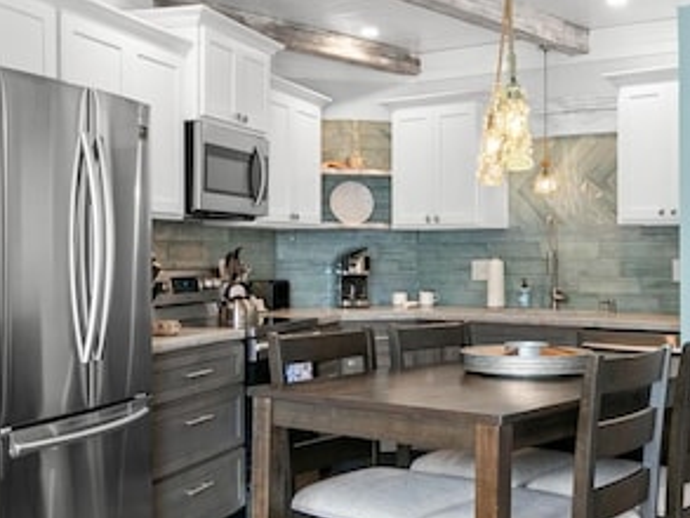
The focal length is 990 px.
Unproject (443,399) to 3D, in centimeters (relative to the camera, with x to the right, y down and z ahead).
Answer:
(24, 34, 238)

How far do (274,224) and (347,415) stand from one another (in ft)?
11.2

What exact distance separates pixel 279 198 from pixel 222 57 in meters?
1.14

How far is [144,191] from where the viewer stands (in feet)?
11.6

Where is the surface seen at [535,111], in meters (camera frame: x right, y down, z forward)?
(1.19, -0.91, 6.07)

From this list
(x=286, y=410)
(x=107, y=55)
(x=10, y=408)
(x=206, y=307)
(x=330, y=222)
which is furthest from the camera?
(x=330, y=222)

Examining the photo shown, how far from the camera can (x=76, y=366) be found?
10.5 feet

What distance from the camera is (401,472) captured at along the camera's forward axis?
2861 mm

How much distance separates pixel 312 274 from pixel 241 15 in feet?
5.84

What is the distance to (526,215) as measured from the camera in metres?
6.13

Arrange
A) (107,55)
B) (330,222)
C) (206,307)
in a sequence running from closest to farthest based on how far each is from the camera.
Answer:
(107,55), (206,307), (330,222)

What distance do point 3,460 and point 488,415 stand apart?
60.0 inches

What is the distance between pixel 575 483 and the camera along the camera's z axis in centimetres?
217

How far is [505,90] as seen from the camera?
2945 mm

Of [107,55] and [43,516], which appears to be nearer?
[43,516]

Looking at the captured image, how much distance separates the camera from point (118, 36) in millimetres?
4223

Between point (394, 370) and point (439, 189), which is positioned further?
point (439, 189)

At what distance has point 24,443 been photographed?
3.01m

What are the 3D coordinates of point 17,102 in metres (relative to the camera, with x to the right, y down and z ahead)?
(-0.93, -0.45, 2.98)

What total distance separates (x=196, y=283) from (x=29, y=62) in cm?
182

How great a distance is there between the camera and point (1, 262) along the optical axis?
293 cm

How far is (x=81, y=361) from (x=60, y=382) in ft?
0.35
